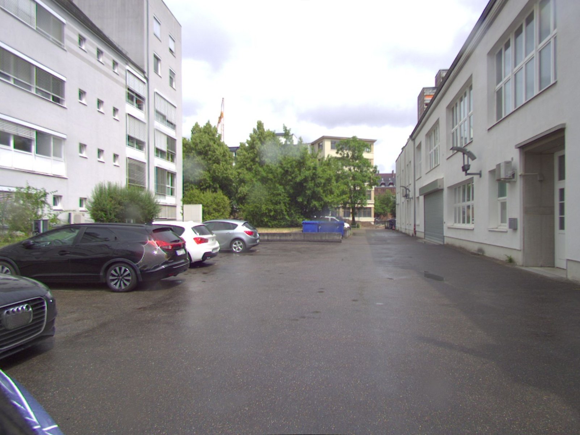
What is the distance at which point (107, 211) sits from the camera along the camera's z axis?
56.7 feet

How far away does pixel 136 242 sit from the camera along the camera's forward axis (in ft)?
26.1

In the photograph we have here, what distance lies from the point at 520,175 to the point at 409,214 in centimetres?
2559

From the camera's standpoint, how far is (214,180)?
1784 inches

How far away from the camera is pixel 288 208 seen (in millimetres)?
29868

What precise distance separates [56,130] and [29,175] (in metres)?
3.07

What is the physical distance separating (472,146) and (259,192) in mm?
18616

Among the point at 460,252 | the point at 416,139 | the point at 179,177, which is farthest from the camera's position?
the point at 179,177

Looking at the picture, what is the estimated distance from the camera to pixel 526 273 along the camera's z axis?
9030 millimetres

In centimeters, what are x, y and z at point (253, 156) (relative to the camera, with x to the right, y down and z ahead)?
(-473, -776, 4725)

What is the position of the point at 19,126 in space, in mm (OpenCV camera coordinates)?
(-12518, -4110, 17376)

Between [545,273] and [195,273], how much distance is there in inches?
378

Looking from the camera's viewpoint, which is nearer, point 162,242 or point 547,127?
point 162,242

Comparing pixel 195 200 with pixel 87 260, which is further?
pixel 195 200

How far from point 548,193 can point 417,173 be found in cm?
2093

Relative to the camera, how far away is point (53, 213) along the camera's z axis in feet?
63.4

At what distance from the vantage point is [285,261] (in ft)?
44.1

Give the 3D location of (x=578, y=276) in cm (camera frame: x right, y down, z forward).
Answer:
(642, 126, 774)

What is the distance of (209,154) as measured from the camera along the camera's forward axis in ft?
147

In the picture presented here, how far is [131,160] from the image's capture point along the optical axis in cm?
2700

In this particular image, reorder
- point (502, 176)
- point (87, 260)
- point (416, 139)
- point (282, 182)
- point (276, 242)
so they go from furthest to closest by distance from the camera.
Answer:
point (282, 182), point (416, 139), point (276, 242), point (502, 176), point (87, 260)

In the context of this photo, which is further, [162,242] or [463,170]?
[463,170]

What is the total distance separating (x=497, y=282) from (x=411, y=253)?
7.50 metres
